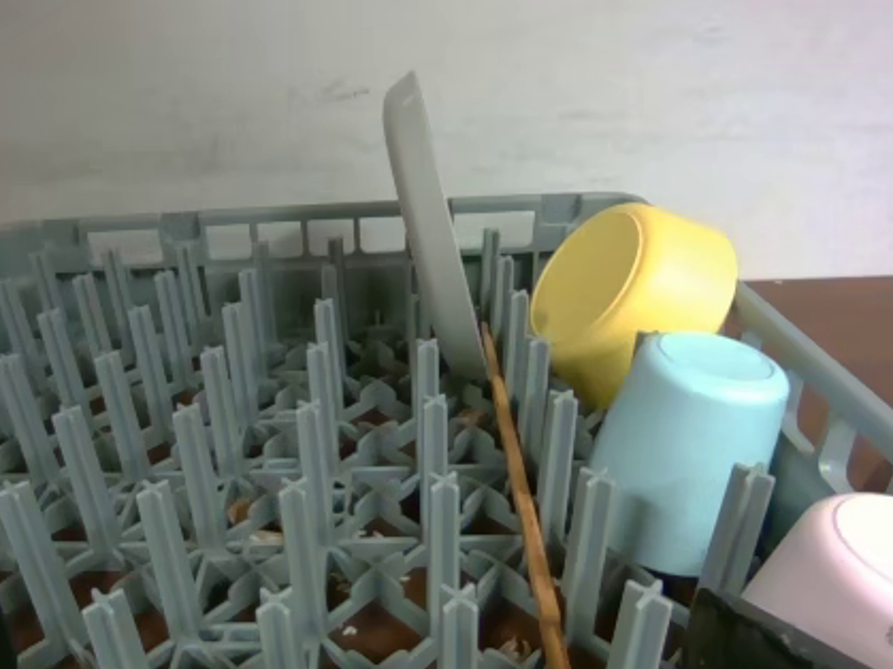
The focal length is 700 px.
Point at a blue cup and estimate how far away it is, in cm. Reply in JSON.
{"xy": [695, 416], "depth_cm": 26.2}
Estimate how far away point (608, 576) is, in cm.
30.0
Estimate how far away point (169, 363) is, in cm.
49.2
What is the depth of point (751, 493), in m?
0.241
